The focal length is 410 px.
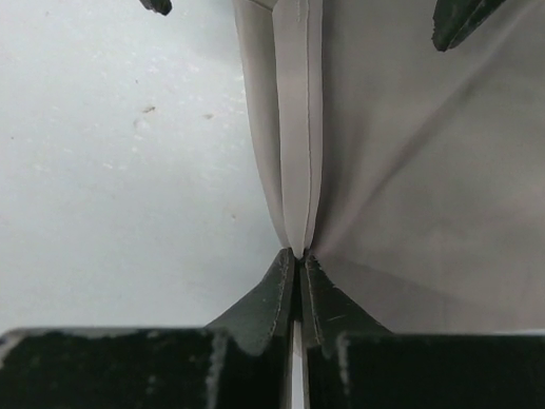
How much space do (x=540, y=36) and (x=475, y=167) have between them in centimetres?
4.6

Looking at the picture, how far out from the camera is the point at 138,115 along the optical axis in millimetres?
146

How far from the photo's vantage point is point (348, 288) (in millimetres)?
153

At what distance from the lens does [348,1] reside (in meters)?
0.134

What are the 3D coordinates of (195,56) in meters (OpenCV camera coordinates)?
(-0.026, -0.050, 0.141)

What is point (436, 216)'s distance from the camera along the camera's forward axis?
144 millimetres

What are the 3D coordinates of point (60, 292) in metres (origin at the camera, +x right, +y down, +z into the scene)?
(-0.080, 0.034, 0.161)

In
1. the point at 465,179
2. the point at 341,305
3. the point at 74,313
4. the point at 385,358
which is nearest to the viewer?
the point at 385,358

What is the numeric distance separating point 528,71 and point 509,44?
11mm

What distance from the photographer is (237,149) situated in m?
0.146

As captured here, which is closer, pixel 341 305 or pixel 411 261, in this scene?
pixel 341 305

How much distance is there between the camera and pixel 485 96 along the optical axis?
135 mm

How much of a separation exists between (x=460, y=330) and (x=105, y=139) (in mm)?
149

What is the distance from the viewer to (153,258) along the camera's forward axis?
0.156 m

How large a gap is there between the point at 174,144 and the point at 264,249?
4.9 centimetres

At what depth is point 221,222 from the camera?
0.152 m

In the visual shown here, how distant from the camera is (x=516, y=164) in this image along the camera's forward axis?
13.8 cm

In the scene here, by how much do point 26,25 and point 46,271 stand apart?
86mm

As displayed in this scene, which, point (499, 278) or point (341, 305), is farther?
point (499, 278)

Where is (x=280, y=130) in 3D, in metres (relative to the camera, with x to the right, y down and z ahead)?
(0.003, -0.025, 0.139)

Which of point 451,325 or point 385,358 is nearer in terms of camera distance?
point 385,358

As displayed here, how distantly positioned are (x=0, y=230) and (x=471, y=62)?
0.580 ft

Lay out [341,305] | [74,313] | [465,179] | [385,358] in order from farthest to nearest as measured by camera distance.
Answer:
[74,313] > [465,179] > [341,305] > [385,358]
